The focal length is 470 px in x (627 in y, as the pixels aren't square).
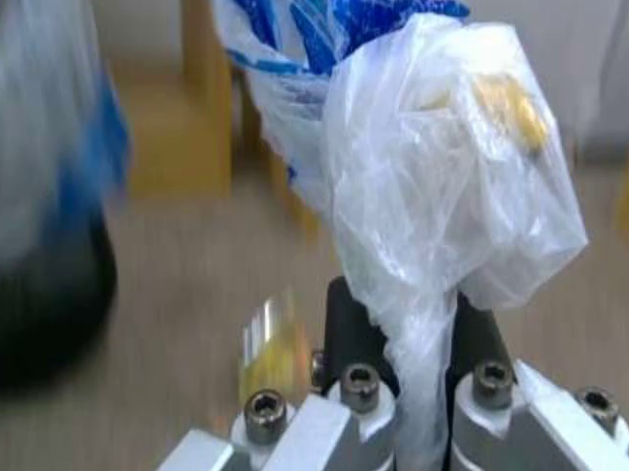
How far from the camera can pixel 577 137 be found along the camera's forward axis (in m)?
1.141

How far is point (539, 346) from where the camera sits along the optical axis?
23.84 inches

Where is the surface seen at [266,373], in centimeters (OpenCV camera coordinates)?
(-5.3, 11.7, 53.3)

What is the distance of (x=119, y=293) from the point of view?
2.137 ft

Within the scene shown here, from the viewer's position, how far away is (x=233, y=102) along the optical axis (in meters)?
0.867

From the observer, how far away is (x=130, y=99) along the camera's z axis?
90.6 cm

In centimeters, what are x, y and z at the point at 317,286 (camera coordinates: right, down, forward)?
(0.7, 5.5, 68.2)

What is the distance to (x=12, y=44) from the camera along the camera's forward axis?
330 millimetres

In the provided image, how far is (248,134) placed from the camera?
93.4 cm

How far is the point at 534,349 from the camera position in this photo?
0.603 metres

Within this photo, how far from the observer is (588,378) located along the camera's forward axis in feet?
1.865
